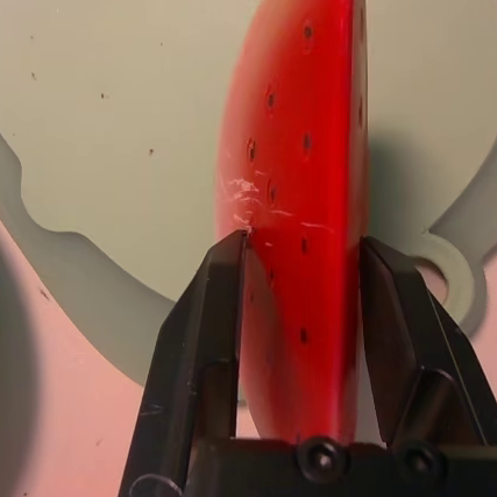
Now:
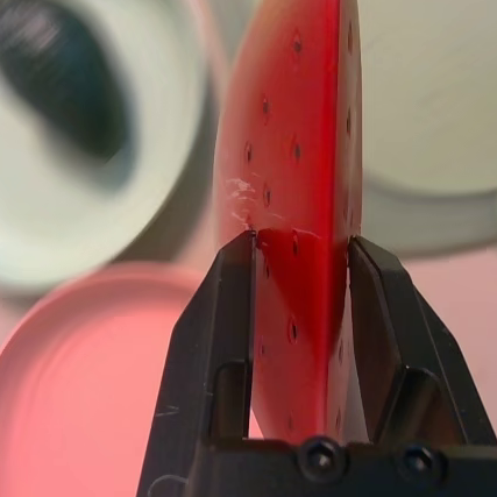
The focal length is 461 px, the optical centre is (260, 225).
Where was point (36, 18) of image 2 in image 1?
out of view
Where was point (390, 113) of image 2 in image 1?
[201, 219]
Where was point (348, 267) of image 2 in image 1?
on the gripper
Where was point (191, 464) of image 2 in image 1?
on the gripper
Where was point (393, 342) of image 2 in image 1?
on the gripper
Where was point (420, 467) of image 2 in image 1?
on the gripper
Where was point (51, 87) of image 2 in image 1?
out of view
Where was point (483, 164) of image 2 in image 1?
hidden
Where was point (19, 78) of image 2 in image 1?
out of view
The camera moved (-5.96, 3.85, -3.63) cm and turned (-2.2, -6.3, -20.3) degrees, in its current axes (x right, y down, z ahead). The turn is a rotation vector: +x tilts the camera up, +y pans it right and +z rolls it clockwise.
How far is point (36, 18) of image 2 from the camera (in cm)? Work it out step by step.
Match in image 1: out of view, so can't triangulate
Depth: about 22.2 cm
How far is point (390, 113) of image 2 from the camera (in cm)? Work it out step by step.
Match in image 1: (201, 219)
Lens distortion: small
Without the rotation = (201, 219) rotated by (2.2, 6.3, 20.3) degrees = (260, 191)
Disparity in x = 260 - 390 = -130 px
Pixels from centre = 260 - 260 = 0 px
Depth = (focal length * move right - pixels from centre * move ahead) / disparity = (461 * (-5.96) - 0 * (-3.63)) / (-130) = (-2747.56 - 0) / (-130) = -2747.56 / (-130) = 21.1 cm
